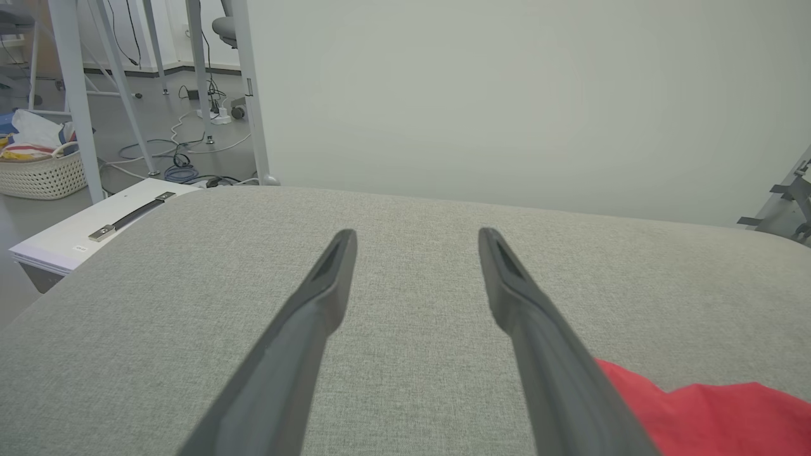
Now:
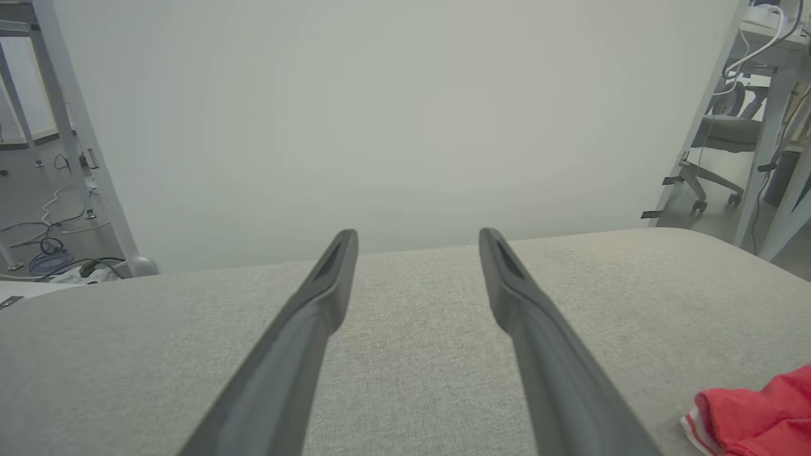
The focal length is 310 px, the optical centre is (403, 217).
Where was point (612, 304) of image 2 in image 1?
[699, 278]
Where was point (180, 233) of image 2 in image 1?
[305, 161]
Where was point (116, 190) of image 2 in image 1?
[262, 117]
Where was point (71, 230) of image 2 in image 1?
[195, 150]
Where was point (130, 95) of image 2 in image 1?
[289, 37]
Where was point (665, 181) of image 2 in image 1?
[774, 188]
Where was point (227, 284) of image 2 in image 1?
[363, 201]
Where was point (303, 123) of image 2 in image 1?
[425, 77]
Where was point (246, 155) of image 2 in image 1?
[372, 101]
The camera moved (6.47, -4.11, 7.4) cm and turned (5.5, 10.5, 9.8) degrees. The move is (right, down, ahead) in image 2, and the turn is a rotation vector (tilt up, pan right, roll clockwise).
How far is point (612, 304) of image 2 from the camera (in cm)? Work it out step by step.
In image 1: (699, 278)
Lens distortion: too large to triangulate
Depth ≈ 33.2 cm
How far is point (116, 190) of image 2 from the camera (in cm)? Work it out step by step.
In image 1: (262, 117)
Lens distortion: too large to triangulate
Depth ≈ 52.5 cm
